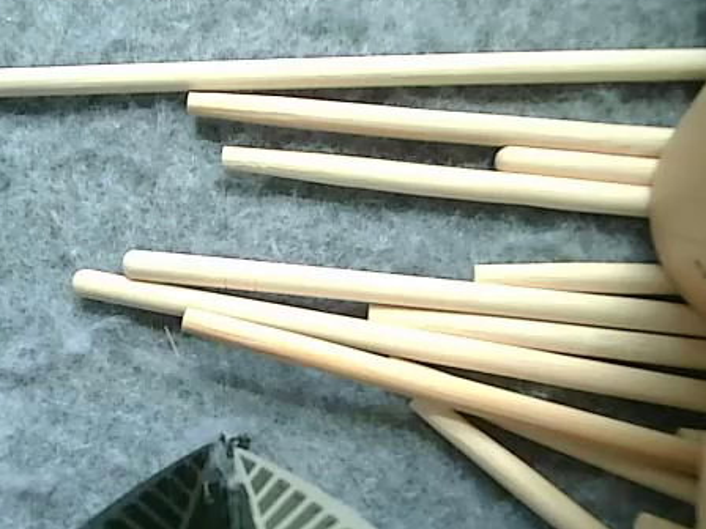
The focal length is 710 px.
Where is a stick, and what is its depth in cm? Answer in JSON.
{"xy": [397, 177], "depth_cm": 13.5}
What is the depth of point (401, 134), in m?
0.136
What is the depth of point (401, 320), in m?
0.132
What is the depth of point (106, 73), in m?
0.144
